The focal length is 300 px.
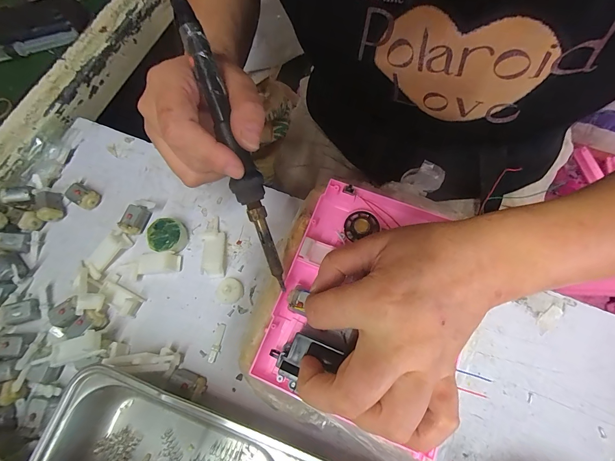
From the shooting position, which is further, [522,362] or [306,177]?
[306,177]

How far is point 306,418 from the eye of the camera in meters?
0.212

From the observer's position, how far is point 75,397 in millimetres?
210

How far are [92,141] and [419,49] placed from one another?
1.132 feet

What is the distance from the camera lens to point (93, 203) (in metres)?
0.303

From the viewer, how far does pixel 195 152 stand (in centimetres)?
17.4

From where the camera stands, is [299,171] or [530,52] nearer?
[530,52]

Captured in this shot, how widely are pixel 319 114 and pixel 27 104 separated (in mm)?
343

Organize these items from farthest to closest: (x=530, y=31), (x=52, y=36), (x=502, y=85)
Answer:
(x=52, y=36), (x=502, y=85), (x=530, y=31)

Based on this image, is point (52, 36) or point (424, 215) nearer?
point (424, 215)

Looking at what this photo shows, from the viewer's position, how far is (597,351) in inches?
9.45

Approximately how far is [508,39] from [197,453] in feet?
1.114

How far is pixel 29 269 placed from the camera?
28.8 cm

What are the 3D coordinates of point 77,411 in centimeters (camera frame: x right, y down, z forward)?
(-16.2, 12.8, 21.2)

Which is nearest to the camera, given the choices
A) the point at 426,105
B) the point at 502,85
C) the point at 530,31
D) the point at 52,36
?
the point at 530,31

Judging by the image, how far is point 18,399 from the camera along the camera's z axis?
0.788 ft

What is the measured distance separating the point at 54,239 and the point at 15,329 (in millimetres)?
86

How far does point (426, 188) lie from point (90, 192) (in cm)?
32.5

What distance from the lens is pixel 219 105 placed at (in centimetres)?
19.3

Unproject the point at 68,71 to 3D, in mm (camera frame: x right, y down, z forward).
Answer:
(-282, -188, 355)

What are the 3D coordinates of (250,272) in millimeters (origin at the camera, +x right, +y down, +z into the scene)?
(-53, 39, 277)

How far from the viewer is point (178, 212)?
30.1 cm

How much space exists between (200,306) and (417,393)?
0.193 meters
